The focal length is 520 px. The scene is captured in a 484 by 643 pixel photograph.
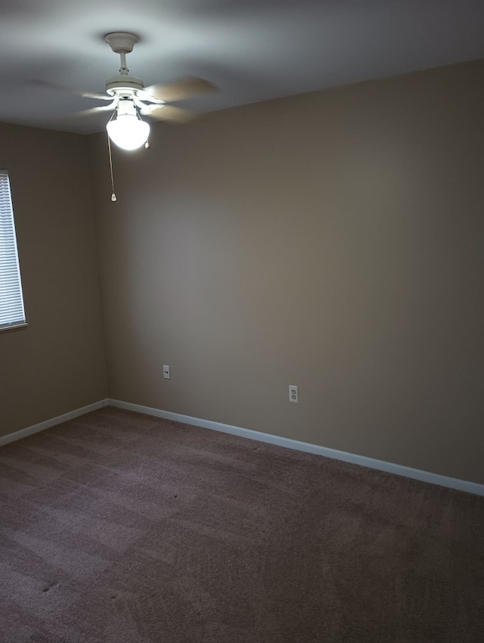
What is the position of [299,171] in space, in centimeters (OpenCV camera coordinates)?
(39, -101, 354)

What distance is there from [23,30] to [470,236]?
2455 mm

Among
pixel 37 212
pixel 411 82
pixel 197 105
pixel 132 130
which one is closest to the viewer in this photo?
pixel 132 130

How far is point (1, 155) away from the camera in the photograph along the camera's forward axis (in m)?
4.00

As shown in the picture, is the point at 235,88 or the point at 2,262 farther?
the point at 2,262

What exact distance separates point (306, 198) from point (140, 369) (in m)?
2.20

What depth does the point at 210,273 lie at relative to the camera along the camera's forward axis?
4090 mm

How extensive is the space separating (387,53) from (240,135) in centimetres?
132

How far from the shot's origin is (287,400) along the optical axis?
3883mm

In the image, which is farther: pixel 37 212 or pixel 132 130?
pixel 37 212

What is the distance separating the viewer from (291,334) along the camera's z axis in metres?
3.77

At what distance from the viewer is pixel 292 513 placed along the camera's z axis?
3049 mm

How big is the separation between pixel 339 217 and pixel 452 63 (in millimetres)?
1051

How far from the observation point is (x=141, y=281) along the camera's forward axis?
4535mm

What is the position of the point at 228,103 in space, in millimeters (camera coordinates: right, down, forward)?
(-96, -1497, 3590)

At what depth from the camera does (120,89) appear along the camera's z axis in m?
2.50

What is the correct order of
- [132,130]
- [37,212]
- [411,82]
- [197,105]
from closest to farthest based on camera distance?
1. [132,130]
2. [411,82]
3. [197,105]
4. [37,212]

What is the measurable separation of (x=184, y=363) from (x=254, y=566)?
2.08m

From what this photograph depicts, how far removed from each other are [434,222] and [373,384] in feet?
3.63

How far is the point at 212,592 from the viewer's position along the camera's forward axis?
2418 mm

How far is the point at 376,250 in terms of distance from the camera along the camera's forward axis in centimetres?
330

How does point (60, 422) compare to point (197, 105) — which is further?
point (60, 422)

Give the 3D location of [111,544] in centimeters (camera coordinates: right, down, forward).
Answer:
(-71, 120, 283)
